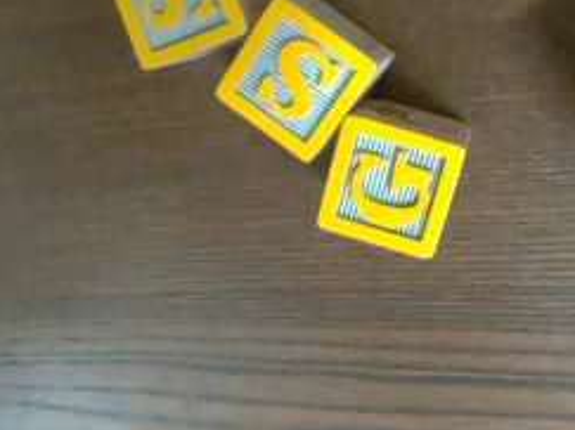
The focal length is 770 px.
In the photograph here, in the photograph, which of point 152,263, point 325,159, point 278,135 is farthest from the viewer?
point 152,263

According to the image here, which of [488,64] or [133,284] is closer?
[488,64]

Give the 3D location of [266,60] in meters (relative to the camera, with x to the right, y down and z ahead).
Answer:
(-0.005, -0.038, 0.186)

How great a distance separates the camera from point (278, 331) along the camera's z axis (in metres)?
0.242

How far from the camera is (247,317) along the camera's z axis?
0.800ft

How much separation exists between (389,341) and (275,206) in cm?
5.3

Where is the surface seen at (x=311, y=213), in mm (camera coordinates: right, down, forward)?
(7, 0, 228)

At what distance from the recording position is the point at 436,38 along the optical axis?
8.06 inches

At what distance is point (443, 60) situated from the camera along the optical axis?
206 mm

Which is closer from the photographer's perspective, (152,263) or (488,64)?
(488,64)

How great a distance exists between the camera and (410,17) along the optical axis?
205mm

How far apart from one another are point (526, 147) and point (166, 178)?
106mm

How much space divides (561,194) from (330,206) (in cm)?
6.5

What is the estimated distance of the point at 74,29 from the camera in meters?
0.231

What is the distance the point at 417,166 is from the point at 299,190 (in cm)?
5.0

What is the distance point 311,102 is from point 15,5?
10.8cm

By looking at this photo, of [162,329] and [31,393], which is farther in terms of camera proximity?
[31,393]

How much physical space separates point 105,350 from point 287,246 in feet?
0.254

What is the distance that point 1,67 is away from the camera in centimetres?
24.1

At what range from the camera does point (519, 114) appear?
20.5 cm

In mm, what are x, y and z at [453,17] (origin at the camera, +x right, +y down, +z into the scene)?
(44, -52, 202)

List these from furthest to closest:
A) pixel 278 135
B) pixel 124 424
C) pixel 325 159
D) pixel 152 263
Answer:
pixel 124 424 > pixel 152 263 > pixel 325 159 > pixel 278 135

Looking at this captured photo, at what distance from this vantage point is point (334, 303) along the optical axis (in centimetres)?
23.4
